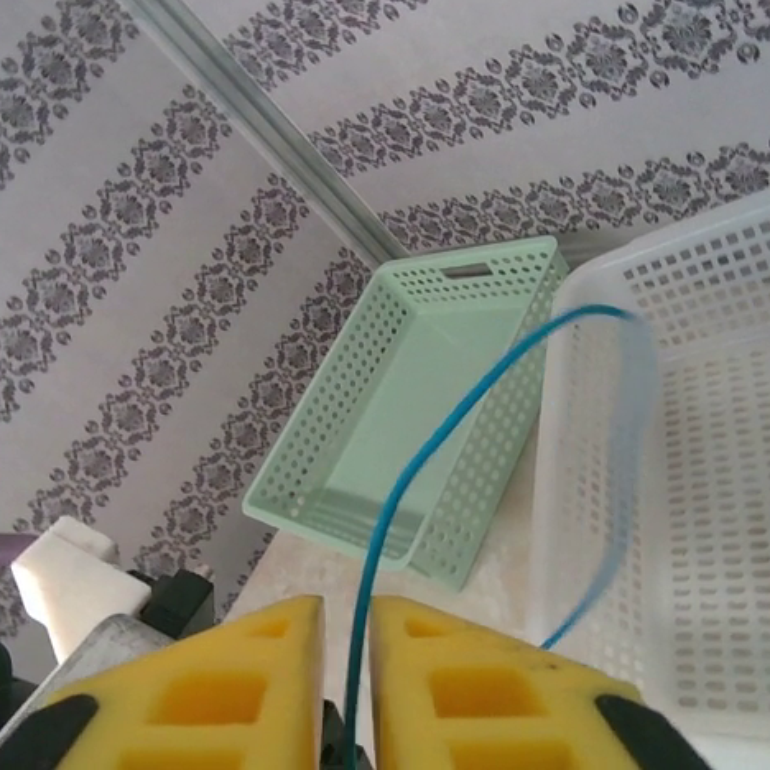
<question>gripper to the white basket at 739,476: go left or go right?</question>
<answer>I'd say right.</answer>
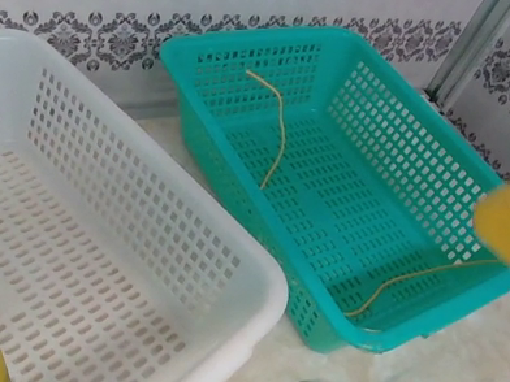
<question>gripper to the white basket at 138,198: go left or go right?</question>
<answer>I'd say left.</answer>
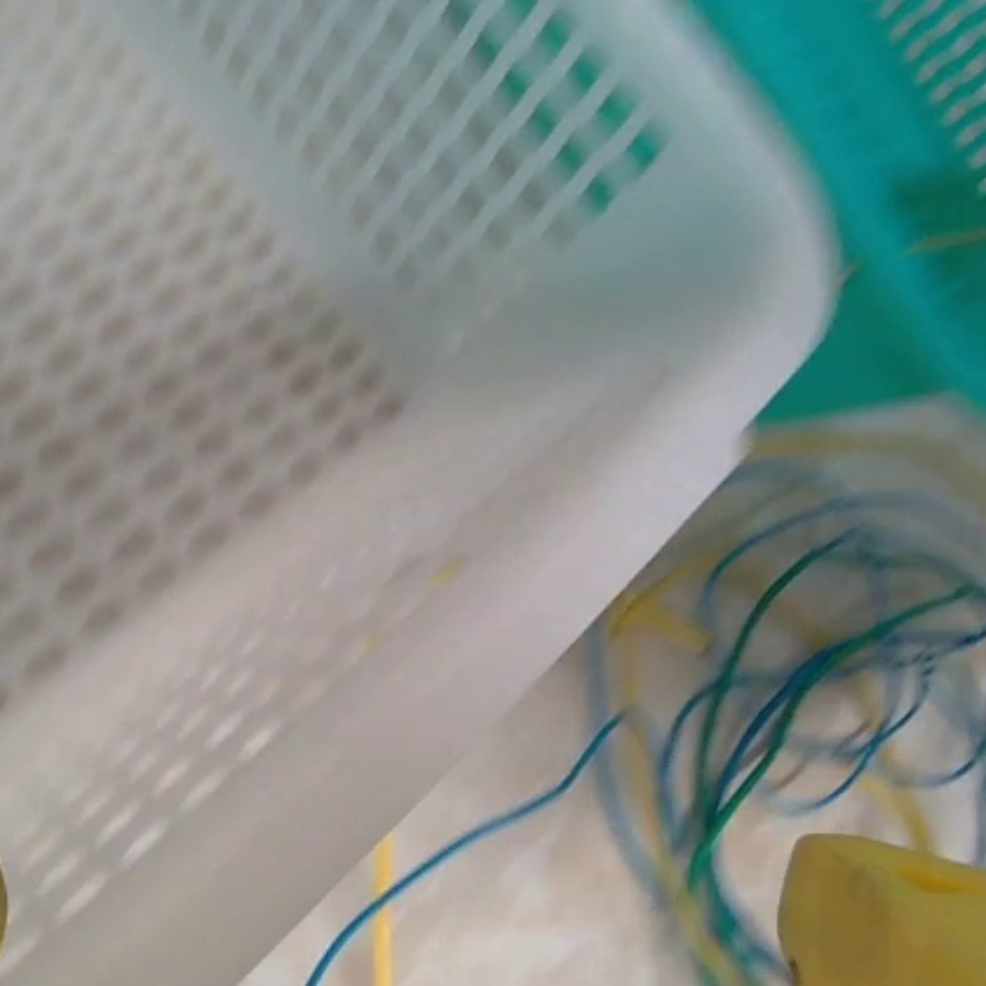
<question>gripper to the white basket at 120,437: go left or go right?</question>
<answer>I'd say left.</answer>
